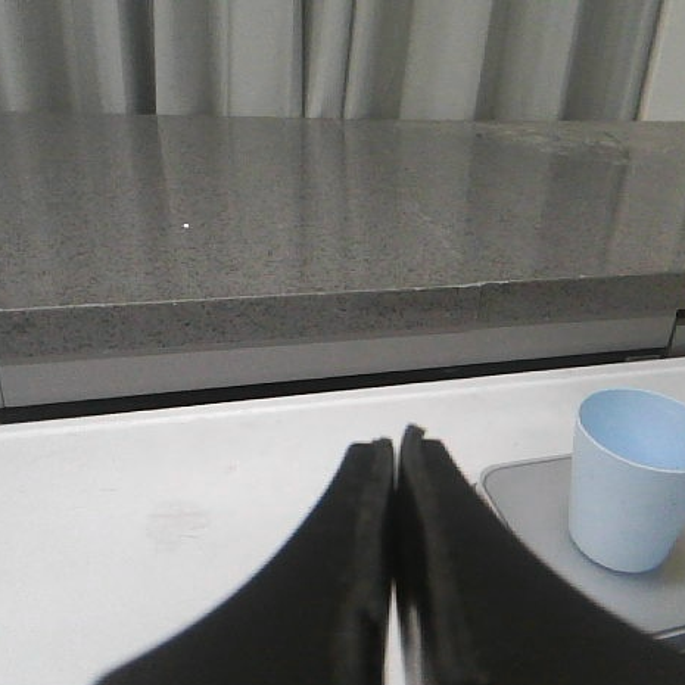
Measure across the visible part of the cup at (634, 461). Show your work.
Physical span ≈ 10.0 cm
Endpoints: (589, 557), (666, 396)
Span in pixels = √((666 - 589)² + (557 - 396)²) = 178 px
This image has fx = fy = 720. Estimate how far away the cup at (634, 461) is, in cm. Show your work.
Distance = focal length × physical span / span in pixels = 720 × 10.0 / 178 = 40.4 cm
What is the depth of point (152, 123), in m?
1.000
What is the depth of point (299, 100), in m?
1.098
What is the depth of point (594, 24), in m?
1.196
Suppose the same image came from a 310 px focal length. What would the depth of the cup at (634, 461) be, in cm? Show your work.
Distance = focal length × physical span / span in pixels = 310 × 10.0 / 178 = 17.4 cm
